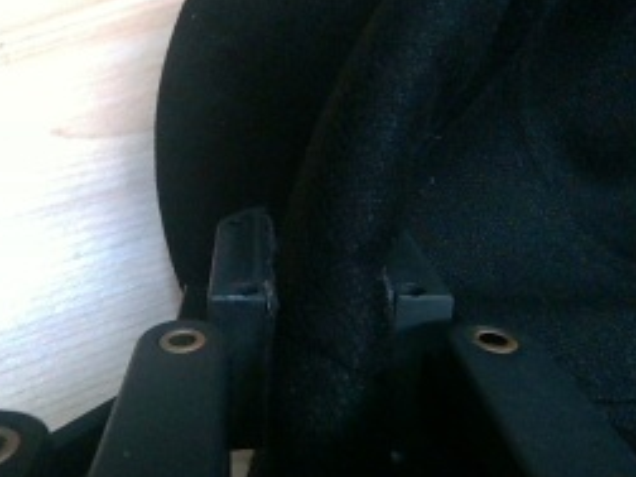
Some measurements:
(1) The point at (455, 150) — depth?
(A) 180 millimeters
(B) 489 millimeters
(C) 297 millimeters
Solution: (A)
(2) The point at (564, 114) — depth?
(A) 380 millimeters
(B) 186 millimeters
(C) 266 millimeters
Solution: (B)
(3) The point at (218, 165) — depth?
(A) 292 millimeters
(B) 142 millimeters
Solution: (B)
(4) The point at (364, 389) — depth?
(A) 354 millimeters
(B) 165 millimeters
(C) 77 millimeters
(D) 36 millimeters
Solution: (C)
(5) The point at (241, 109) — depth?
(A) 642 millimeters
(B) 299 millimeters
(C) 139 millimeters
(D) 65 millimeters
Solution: (C)
